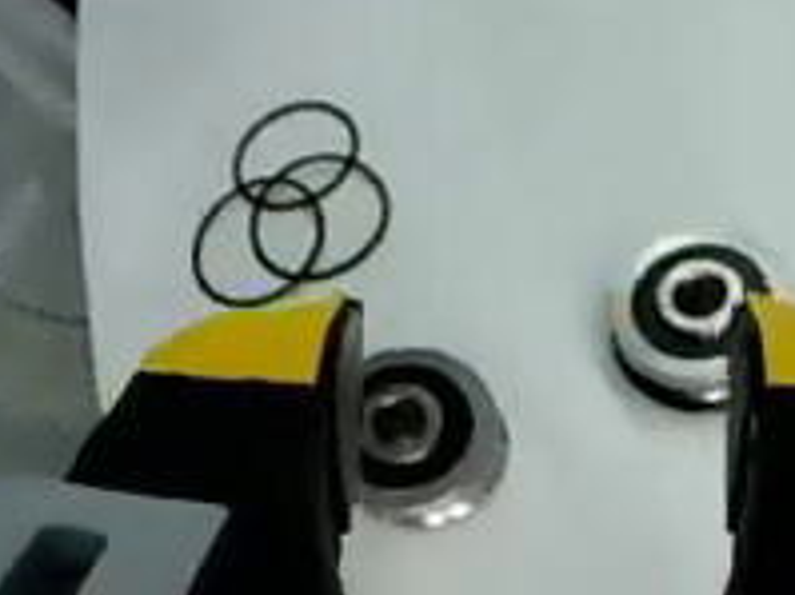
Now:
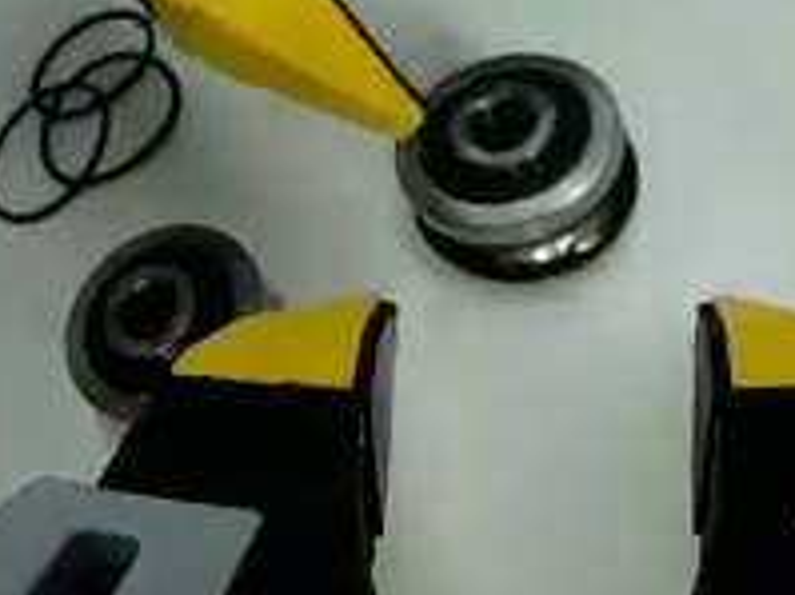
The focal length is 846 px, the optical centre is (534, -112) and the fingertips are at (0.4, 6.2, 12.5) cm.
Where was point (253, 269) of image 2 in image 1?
[486, 396]
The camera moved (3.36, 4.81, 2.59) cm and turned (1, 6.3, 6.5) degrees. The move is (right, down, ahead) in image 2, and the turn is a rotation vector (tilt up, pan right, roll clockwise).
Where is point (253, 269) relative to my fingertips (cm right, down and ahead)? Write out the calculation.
Same point in image 1: (486, 396)
Lens distortion: too large to triangulate
Estimated depth ≈ 13.1 cm
Right of the camera ≈ -4.9 cm
Down from the camera ≈ 6.6 cm
Offset = (right, down, depth) - fingertips = (-4.9, 6.6, 13.1) - (0.4, 6.2, 12.5) = (-5.3, 0.4, 0.6) cm
Between the fingers? no
